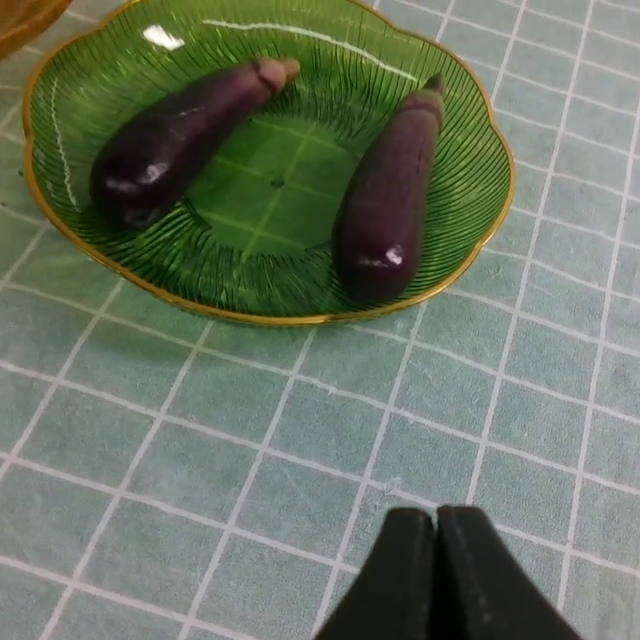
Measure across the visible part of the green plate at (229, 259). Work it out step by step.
Actual size ~ 24.5 cm
Edges: (25, 162), (512, 162)
Size in the image = 512 - 25 = 487 px
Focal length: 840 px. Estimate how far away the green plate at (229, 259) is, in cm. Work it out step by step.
Distance from the camera = focal length * actual size / size in the image = 840 * 24.5 / 487 = 42.3 cm
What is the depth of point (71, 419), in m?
0.367
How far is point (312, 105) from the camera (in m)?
0.504
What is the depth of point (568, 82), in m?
0.575
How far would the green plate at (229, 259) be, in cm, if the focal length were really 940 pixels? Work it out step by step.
Distance from the camera = focal length * actual size / size in the image = 940 * 24.5 / 487 = 47.3 cm
